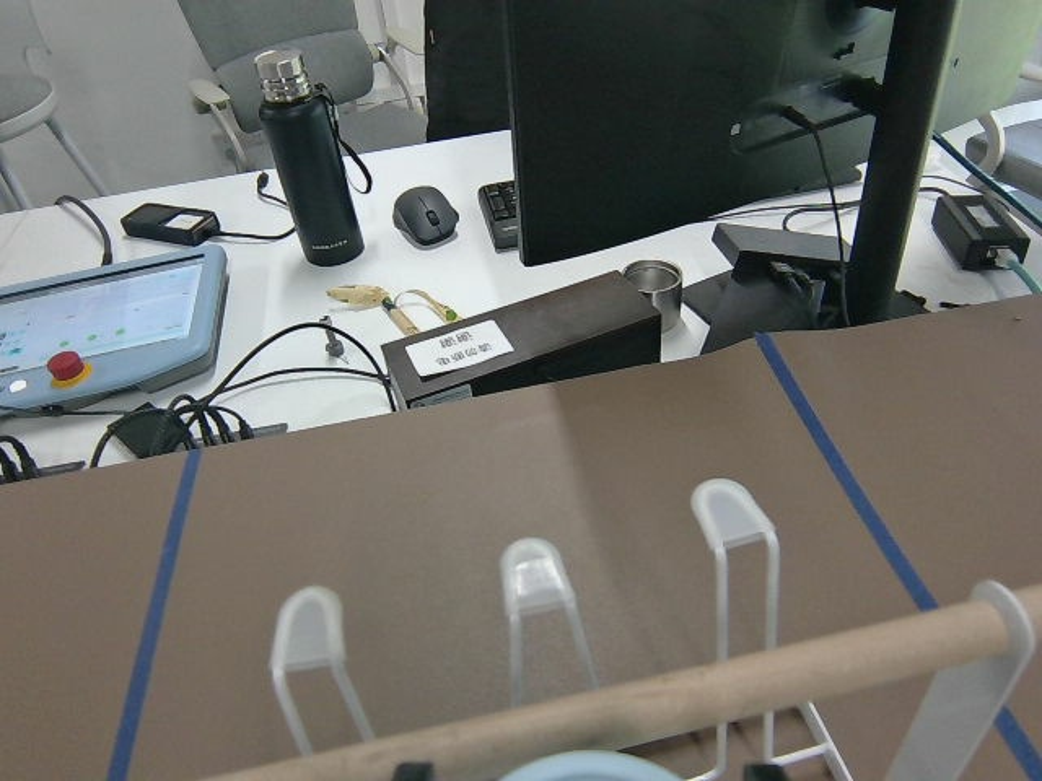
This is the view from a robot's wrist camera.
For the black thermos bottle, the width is 6.7 cm.
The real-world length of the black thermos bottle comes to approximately 22.7 cm.
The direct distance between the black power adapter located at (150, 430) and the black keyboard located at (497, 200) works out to 47.0 cm.
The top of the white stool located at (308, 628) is 15.8 cm above the tabletop.
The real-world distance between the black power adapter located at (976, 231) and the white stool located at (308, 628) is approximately 74.8 cm.
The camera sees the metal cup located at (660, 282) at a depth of 71.8 cm.
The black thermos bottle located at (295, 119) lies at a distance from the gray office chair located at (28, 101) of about 119.8 cm.
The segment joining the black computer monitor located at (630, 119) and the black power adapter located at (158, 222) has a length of 68.7 cm.
